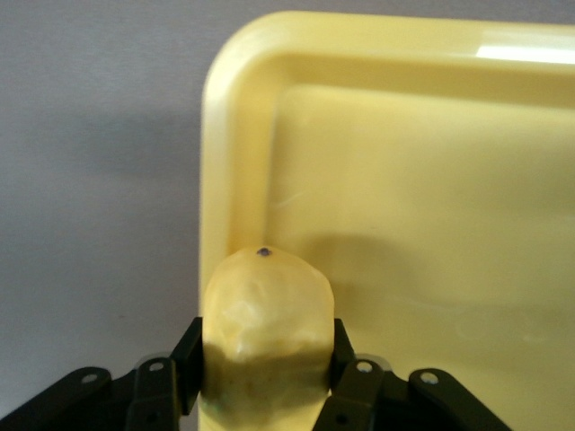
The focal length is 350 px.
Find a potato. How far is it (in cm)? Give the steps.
Pixel: (268, 303)
Endpoints: (203, 337), (333, 340)
Span in pixels = √((333 − 203)² + (340 − 337)²) = 130 px
True span ≈ 4.8 cm
Depth = focal length × true span ÷ span in pixels = 350 × 4.8 ÷ 130 = 12.9 cm
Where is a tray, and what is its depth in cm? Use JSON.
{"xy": [392, 150], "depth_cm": 15.5}
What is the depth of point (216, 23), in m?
0.158
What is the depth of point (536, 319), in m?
0.163
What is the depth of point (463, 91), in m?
0.142
